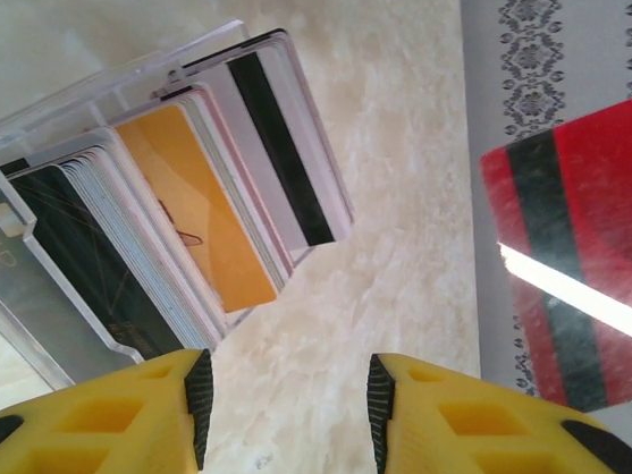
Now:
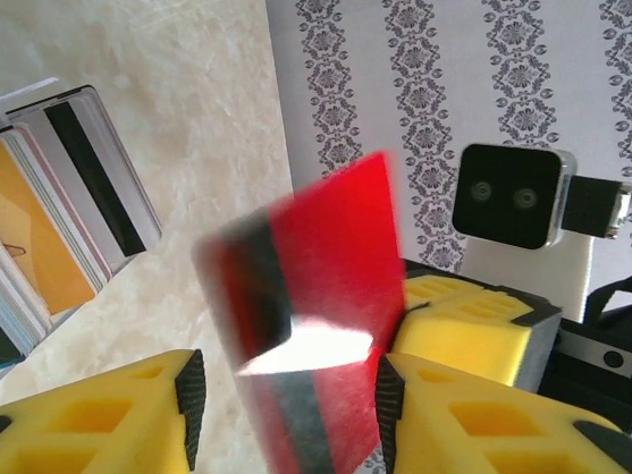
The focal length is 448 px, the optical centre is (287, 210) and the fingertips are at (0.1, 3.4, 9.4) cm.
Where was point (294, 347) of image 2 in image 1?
out of view
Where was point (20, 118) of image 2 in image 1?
[200, 75]
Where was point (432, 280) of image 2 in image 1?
out of view
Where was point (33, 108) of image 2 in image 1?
[214, 60]
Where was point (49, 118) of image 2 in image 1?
[232, 74]
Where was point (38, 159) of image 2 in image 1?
[219, 128]
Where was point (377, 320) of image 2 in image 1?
out of view
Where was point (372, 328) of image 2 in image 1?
out of view
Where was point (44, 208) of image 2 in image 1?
[224, 190]
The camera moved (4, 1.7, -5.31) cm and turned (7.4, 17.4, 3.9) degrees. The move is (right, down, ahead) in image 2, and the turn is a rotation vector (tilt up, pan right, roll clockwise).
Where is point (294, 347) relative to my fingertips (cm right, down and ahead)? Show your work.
Same point in image 1: out of view, so can't triangulate
Depth by eye: about 9.4 cm
Right of the camera = (x - centre x) * depth / focal length = (294 - 287) * 9.4 / 448 = 0.1 cm
Down from the camera = (y - centre y) * depth / focal length = (347 - 210) * 9.4 / 448 = 2.9 cm
Offset = (right, down, depth) - fingertips = (0.1, 2.9, 9.4) - (0.1, 3.4, 9.4) = (0.0, -0.5, 0.0) cm
If I closed now, would that point be between the fingertips? yes
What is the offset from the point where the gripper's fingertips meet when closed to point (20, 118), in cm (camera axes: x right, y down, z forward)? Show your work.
Same point in image 1: (200, 75)
Lens distortion: small, but the parallax is too slight for a reliable depth
Depth by eye: about 19.9 cm
Right of the camera = (x - centre x) * depth / focal length = (20 - 287) * 19.9 / 448 = -11.9 cm
Down from the camera = (y - centre y) * depth / focal length = (118 - 210) * 19.9 / 448 = -4.1 cm
Offset = (right, down, depth) - fingertips = (-11.9, -4.1, 19.9) - (0.1, 3.4, 9.4) = (-12.0, -7.5, 10.5) cm
If I closed now, would that point be between the fingertips? no
